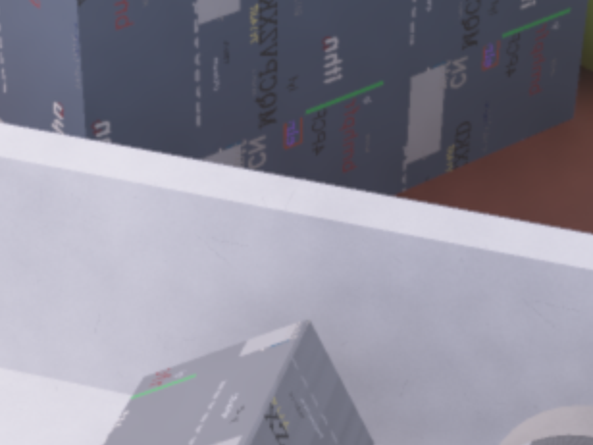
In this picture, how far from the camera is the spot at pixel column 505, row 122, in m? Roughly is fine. 0.61
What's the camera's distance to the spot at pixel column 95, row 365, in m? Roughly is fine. 0.52
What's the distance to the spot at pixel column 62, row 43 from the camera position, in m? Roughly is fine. 0.50
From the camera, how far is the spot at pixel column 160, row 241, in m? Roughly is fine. 0.48
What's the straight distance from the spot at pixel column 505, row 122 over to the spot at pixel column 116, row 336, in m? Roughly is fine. 0.17
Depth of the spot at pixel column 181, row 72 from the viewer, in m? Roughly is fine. 0.52
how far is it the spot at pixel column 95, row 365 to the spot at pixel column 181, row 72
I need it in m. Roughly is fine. 0.08
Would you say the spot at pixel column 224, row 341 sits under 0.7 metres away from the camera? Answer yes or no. yes
